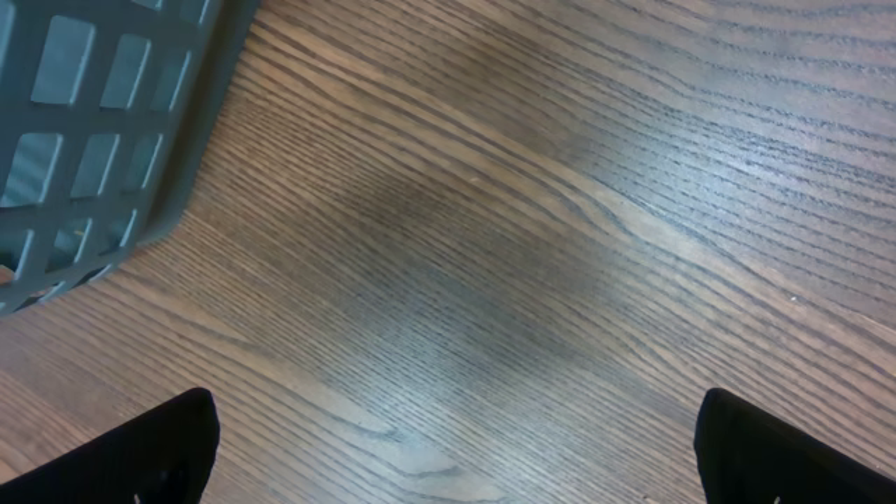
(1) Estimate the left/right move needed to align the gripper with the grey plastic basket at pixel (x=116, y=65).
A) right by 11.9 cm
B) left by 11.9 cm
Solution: B) left by 11.9 cm
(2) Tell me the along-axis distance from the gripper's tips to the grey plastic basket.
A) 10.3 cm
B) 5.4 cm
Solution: A) 10.3 cm
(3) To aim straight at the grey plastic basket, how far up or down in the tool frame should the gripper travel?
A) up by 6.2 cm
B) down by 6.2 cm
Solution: A) up by 6.2 cm
